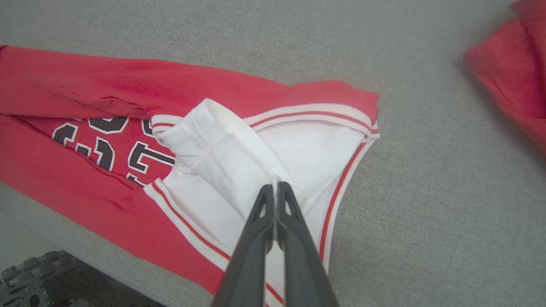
Operator: Judging by depth only, is the spot at pixel 88,104 nearer to the viewer than the spot at pixel 106,20?
A. No B. Yes
Robot: B. Yes
Operator: Judging by depth only, is the spot at pixel 275,66 nearer to the viewer than the spot at pixel 392,285?
A. No B. Yes
Robot: A. No
Operator: Judging by depth only, is the spot at pixel 55,163 nearer to the viewer than the spot at pixel 321,198?
A. No B. Yes
Robot: A. No
Operator: depth of the spot at pixel 372,209
A. 0.159 m B. 0.429 m C. 0.705 m D. 0.261 m
Robot: A. 0.159 m
Operator: From the spot at pixel 88,104, how far is the spot at pixel 106,20?
A. 0.123 m B. 0.229 m
Robot: A. 0.123 m
